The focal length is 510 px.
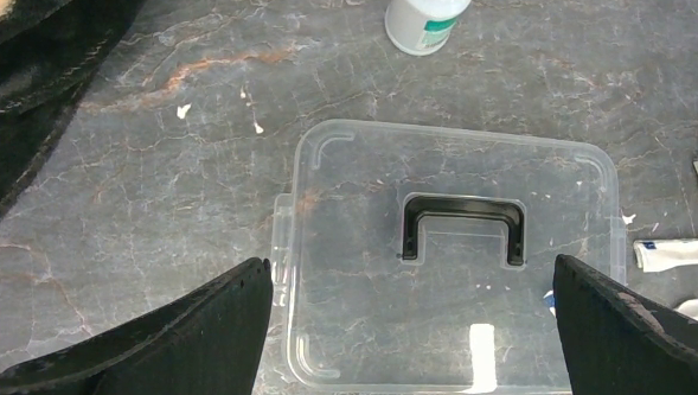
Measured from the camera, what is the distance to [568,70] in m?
0.359

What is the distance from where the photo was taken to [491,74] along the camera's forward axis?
35.5 centimetres

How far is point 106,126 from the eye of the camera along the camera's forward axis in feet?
1.108

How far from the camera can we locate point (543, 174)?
349 millimetres

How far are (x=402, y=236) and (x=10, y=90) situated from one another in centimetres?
23.6

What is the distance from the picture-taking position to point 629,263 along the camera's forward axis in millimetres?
346

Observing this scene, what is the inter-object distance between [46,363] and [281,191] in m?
0.257

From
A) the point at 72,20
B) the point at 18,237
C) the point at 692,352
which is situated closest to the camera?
the point at 692,352

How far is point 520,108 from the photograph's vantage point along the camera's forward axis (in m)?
0.354

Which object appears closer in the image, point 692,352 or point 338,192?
point 692,352

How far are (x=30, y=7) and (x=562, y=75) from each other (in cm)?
31.7

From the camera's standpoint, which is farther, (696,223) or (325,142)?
(696,223)

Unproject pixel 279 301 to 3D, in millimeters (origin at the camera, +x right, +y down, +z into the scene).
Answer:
(-43, 66, 331)

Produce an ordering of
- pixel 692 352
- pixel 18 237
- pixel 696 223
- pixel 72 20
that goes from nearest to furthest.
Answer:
pixel 692 352
pixel 72 20
pixel 18 237
pixel 696 223

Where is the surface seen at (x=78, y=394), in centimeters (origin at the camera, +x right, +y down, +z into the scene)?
(-3.4, 2.5, 6.8)

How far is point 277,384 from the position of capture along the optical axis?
12.84 inches

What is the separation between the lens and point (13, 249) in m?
0.327

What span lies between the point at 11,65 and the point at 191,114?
0.303 feet

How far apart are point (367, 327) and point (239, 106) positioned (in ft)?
0.543

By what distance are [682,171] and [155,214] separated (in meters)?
0.370

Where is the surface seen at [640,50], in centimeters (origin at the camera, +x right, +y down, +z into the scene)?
(22.2, -11.2, 36.4)

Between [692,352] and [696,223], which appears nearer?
[692,352]

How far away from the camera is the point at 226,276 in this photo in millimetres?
129
